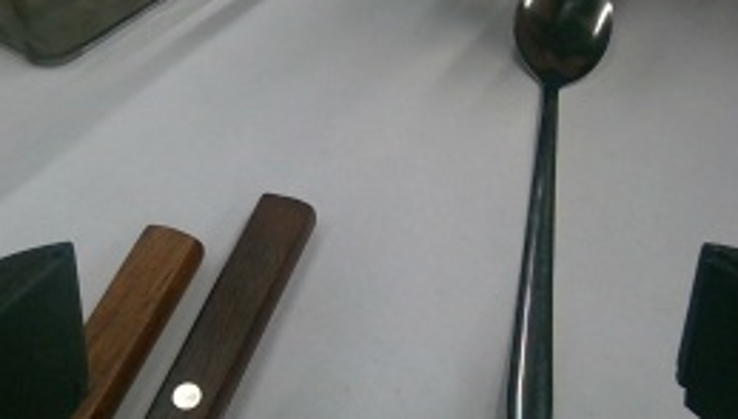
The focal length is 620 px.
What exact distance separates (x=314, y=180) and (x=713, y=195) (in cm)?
12.6

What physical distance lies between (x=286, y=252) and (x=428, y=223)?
1.80 inches

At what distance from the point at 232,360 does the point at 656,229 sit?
0.131 metres

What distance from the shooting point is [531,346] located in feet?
0.512

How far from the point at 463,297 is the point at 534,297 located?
0.019 m

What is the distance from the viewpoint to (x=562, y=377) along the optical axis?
0.153m

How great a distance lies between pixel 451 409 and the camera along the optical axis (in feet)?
0.472

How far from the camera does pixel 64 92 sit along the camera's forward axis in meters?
0.197

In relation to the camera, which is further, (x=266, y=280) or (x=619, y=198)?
(x=619, y=198)

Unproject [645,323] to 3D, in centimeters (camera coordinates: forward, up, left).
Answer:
(16.7, -3.0, -7.3)

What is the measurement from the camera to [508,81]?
0.230 m

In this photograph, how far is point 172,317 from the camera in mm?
148

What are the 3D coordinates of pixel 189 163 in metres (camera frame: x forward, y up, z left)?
(0.183, 0.014, 0.054)

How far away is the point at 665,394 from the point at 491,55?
13.6cm

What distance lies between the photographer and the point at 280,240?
0.514 feet

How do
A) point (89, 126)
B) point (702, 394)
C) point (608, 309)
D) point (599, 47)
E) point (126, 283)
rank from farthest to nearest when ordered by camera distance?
point (599, 47) > point (89, 126) > point (608, 309) > point (126, 283) > point (702, 394)

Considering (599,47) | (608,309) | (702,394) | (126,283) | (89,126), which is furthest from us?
(599,47)

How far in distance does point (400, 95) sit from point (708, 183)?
103mm

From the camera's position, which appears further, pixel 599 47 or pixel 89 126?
pixel 599 47

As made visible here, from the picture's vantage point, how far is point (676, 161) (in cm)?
21.2

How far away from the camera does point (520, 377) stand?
0.150 m

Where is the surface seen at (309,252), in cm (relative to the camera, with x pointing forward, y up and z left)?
(16.8, -1.2, 1.7)

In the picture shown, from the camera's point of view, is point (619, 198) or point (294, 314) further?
point (619, 198)
